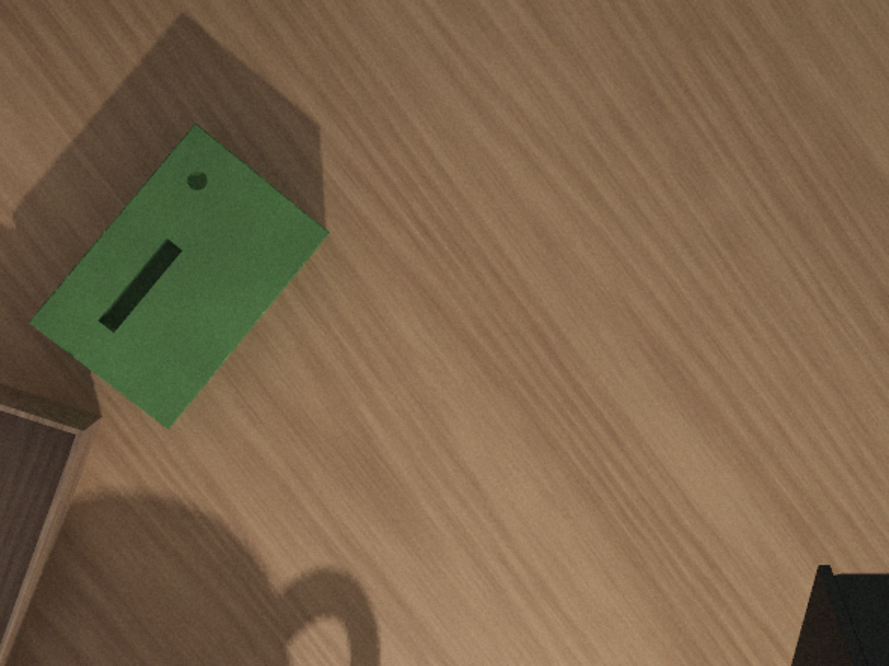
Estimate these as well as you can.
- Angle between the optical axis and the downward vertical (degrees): 9
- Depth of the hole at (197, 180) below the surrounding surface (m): 0.003
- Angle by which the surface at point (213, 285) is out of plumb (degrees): 90
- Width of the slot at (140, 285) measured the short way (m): 0.007
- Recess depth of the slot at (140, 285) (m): 0.013
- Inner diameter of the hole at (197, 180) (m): 0.007
